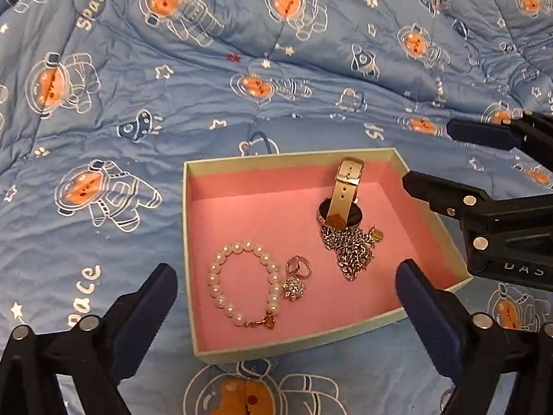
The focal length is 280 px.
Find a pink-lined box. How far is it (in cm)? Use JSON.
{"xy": [241, 205], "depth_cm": 25.5}
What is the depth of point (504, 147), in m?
0.157
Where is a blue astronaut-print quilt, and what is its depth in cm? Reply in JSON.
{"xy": [195, 79], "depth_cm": 36.1}
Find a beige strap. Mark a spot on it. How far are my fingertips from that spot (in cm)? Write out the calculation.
Where the fingertips would meet: at (286, 257), depth ≈ 13.1 cm
Beige strap: at (341, 203), depth ≈ 22.1 cm
Forward = object depth - fingertip depth = 22.1 - 13.1 = 9.0 cm
Right of the fingertips ≈ 4.3 cm
Down from the fingertips ≈ -1.9 cm
Straight-line distance = √(forward² + right² + down²) = √(9.0² + 4.3² + (-1.9)²) = 10.2 cm
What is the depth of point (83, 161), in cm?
25.6
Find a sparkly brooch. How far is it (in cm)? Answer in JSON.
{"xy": [294, 288], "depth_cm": 20.6}
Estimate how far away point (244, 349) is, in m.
0.131
